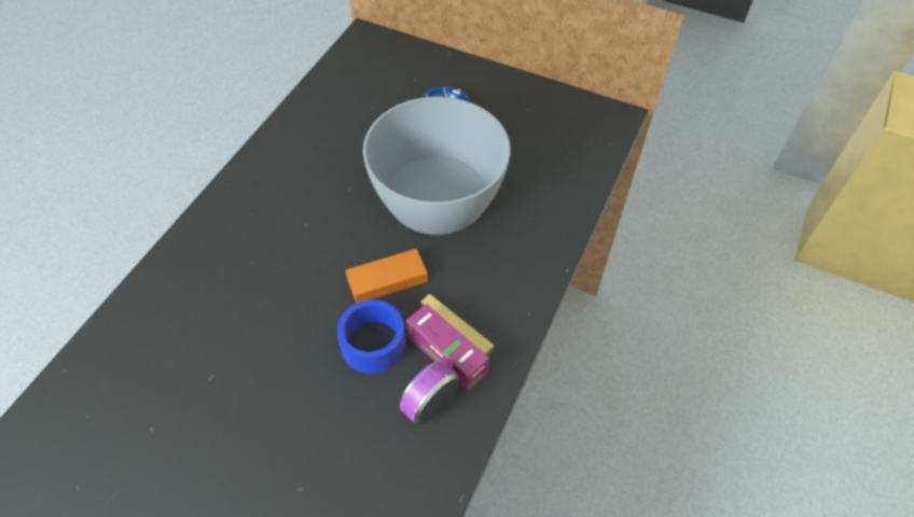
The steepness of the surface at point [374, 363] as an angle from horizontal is 90 degrees.
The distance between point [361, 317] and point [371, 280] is 6.4 cm.
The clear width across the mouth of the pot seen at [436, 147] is 22.3 cm.
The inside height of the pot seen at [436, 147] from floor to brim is 10.9 cm.
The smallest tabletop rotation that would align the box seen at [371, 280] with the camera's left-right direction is 21 degrees.
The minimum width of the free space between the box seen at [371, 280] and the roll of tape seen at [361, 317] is 2.9 cm.
